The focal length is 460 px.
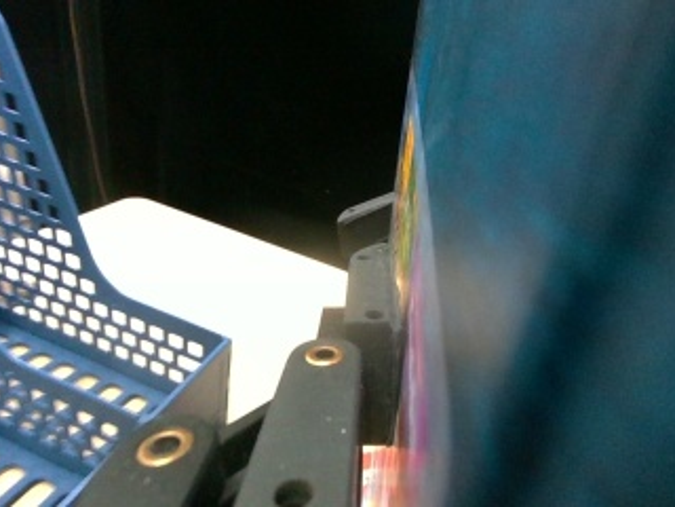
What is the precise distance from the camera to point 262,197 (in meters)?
1.547

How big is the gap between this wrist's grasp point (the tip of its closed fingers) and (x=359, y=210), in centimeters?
13.0

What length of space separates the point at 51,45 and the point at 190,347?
1306mm

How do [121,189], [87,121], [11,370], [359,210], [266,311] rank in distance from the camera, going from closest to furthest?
[359,210], [11,370], [266,311], [87,121], [121,189]

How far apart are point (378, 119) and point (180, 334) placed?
1.027m

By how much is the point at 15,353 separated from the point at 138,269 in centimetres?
15.7

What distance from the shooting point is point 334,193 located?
1.419 meters

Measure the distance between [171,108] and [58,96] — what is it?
0.322 metres

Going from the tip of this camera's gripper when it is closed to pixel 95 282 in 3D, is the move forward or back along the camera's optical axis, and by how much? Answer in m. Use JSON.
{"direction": "forward", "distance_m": 0.251}

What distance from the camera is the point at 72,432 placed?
317mm

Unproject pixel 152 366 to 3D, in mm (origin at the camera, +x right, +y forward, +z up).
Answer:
(-148, 380, -91)

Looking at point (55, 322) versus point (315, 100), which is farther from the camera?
point (315, 100)

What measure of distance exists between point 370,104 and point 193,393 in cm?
108.5

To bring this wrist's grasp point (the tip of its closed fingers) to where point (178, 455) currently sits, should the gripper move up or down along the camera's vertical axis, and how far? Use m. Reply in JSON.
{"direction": "down", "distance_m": 0.020}

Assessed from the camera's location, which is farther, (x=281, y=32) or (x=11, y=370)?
(x=281, y=32)

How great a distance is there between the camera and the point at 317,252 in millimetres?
1541

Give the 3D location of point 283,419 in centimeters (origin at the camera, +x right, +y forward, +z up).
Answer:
(-0.8, 6.8, -2.4)

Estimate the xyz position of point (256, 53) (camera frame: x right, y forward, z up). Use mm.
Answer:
(-233, 1351, 581)

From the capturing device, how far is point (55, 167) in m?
0.334

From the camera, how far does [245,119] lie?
1459mm

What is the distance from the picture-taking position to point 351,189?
4.540 ft

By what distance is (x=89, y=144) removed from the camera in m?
1.482

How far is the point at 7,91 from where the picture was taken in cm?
32.5

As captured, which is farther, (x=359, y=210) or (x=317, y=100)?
(x=317, y=100)

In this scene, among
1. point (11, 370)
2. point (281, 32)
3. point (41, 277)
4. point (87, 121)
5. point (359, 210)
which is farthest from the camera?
point (87, 121)

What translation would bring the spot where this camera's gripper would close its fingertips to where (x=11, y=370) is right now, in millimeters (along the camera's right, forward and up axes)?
(-218, 183, -65)

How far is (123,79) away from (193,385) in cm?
145.5
